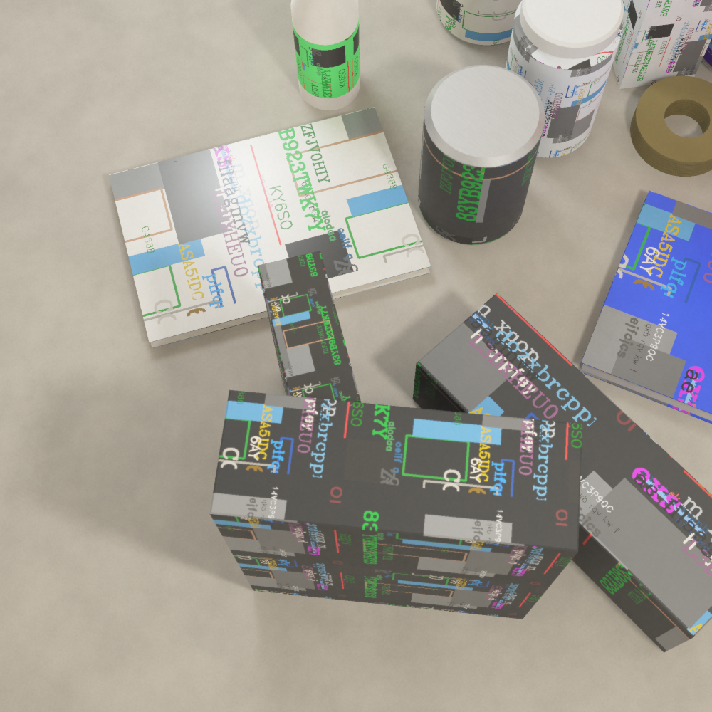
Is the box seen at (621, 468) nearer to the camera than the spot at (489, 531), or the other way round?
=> The spot at (489, 531).
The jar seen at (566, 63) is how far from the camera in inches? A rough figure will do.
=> 27 in.
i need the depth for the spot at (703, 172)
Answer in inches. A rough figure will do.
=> 31 in.
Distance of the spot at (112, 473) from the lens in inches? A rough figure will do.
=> 28 in.
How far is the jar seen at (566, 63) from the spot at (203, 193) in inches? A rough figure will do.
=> 10 in.
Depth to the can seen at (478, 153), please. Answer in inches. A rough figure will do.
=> 26 in.
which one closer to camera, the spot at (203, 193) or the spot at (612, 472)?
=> The spot at (612, 472).
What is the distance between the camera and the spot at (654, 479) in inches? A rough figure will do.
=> 25 in.
